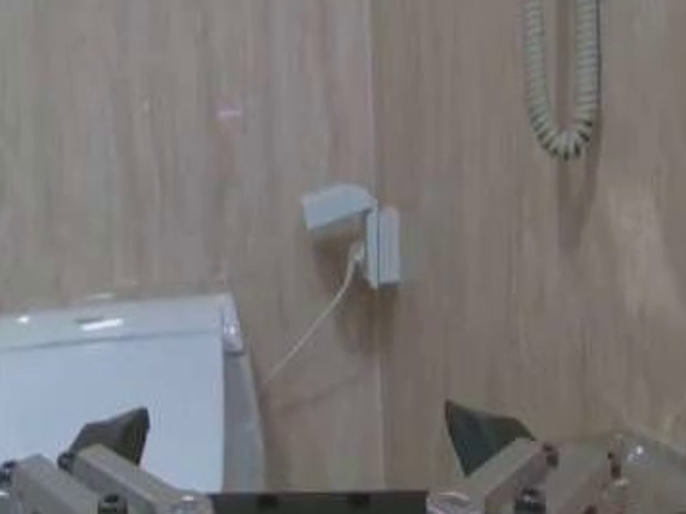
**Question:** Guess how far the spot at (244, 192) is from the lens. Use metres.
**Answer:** approximately 1.015 m

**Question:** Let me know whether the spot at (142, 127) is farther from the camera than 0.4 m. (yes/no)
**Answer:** yes

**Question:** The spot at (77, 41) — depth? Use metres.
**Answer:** approximately 0.948 m

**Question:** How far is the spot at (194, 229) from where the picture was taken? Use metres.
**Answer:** approximately 1.002 m

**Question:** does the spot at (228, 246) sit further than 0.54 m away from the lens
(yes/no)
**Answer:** yes

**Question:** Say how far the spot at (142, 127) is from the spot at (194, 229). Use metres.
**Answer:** approximately 0.150 m

